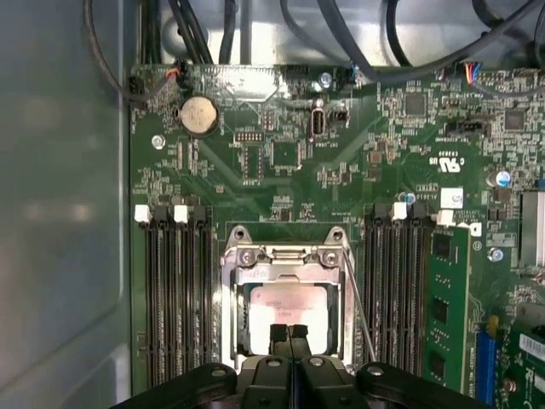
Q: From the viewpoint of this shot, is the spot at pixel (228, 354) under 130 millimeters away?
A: No
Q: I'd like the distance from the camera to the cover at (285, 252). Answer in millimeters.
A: About 188 millimeters from the camera.
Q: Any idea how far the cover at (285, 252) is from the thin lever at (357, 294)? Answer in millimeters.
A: roughly 48 millimeters
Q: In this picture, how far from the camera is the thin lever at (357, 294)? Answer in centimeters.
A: I'd estimate 19.2 centimeters.
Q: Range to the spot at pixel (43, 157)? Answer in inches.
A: Approximately 4.7 inches.
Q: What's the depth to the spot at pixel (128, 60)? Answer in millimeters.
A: Roughly 189 millimeters.
